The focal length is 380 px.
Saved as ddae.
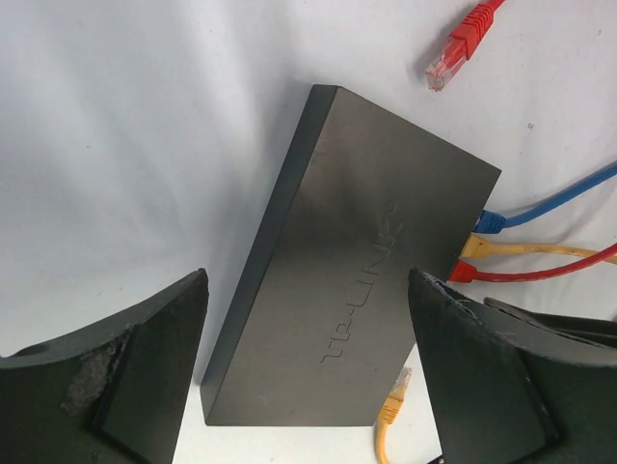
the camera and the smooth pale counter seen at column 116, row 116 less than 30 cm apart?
yes
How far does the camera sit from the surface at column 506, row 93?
19.9 cm
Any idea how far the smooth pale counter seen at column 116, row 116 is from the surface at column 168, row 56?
2.9 cm
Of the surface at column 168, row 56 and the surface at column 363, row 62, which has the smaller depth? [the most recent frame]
the surface at column 168, row 56
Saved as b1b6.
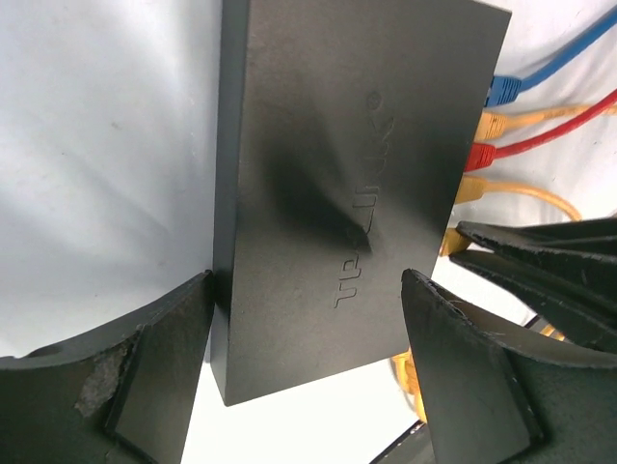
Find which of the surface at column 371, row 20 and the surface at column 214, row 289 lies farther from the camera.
the surface at column 214, row 289
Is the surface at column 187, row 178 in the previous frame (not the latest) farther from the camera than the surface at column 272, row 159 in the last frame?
yes
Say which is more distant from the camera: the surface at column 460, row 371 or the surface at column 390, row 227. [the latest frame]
the surface at column 390, row 227
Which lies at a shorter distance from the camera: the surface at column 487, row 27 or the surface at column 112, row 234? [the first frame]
the surface at column 112, row 234
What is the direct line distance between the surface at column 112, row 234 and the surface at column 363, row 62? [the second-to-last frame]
12.7 cm
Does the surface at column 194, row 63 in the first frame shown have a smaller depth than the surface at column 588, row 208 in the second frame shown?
yes
